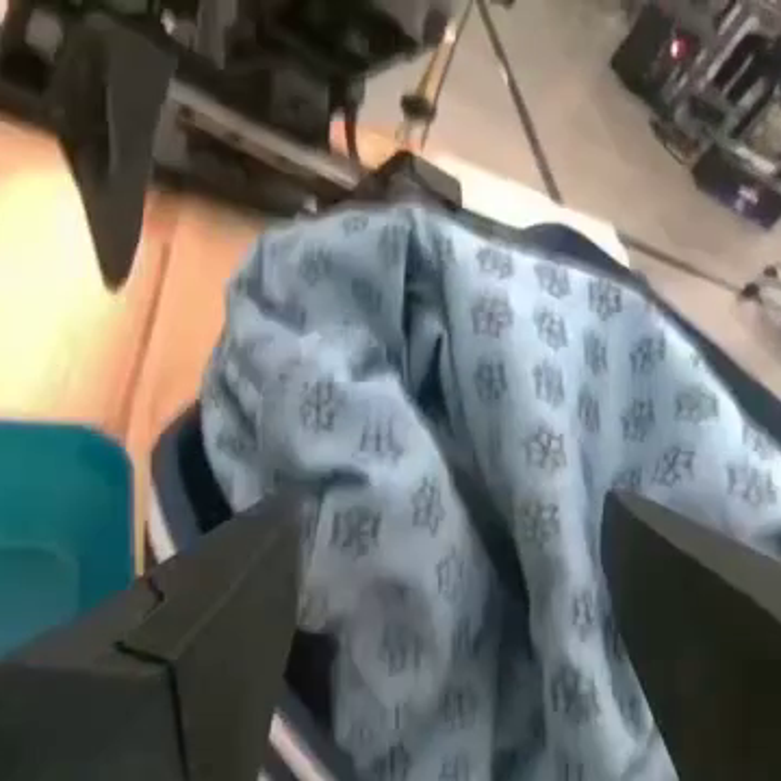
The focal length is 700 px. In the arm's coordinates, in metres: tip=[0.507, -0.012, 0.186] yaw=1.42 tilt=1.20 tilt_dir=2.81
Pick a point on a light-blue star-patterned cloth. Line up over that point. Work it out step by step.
Light-blue star-patterned cloth: at (491, 413)
Going straight down, the gripper lands at: (330, 659)
Gap right in the image ≈ 0.020 m
Gap up in the image ≈ 0.044 m
Image right, in the arm's axes = (cos(yaw), sin(yaw)) = (cos(1.42), sin(1.42)) = (0.150, 0.989)
Image up, in the arm's axes = (-sin(yaw), cos(yaw)) = (-0.989, 0.150)
Move = gap right × image right + gap up × image up = 0.020 × (0.150, 0.989) + 0.044 × (-0.989, 0.150) = (-0.041, 0.026) m
Goal = tip + move = (0.507, -0.012) + (-0.041, 0.026) = (0.466, 0.014) m
Length of the move = √((-0.041)² + 0.026²) = 0.049 m
Lined up before moving (within 0.02 m)? 0.049 ≥ 0.02, so no
